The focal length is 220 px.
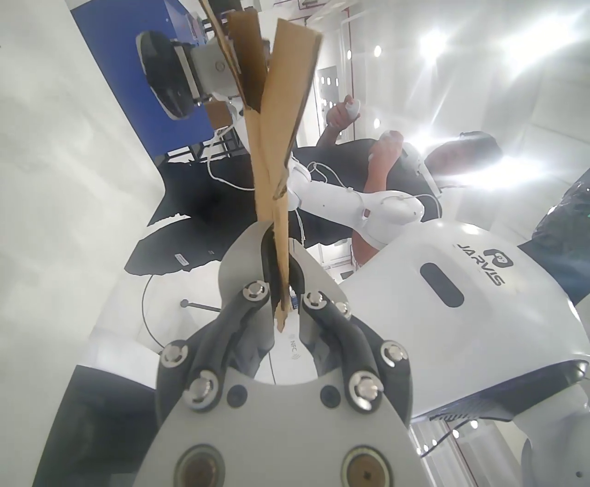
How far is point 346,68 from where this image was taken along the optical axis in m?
6.347

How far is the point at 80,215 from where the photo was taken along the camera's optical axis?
1.040ft

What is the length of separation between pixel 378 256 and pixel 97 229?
1.543 ft

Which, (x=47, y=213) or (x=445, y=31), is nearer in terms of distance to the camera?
(x=47, y=213)

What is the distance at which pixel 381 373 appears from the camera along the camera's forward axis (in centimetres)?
6.7

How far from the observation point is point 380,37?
5.169 meters

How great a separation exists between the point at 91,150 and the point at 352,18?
26.579 ft

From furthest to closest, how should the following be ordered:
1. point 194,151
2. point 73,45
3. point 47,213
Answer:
point 194,151 → point 73,45 → point 47,213

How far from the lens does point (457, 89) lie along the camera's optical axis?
159.62 inches

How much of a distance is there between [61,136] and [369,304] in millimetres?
534

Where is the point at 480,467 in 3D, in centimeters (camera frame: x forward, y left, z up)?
(349.5, -358.3, -414.3)

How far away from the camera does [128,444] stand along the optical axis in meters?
0.569

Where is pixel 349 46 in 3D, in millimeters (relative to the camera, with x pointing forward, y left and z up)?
(6125, -1819, 5747)

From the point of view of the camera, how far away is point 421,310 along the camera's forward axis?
282mm

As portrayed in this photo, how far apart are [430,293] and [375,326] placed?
0.277 feet

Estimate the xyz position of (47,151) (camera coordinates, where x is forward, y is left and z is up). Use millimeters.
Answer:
(283, 337, 130)

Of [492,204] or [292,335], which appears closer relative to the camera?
[292,335]

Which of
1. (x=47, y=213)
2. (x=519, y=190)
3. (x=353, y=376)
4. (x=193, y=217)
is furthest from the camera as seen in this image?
(x=519, y=190)

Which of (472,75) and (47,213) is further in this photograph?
(472,75)

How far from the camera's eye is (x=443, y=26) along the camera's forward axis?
146.86 inches

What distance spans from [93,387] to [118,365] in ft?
0.336

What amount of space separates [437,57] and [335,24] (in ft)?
11.467

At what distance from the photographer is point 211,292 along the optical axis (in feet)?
7.548
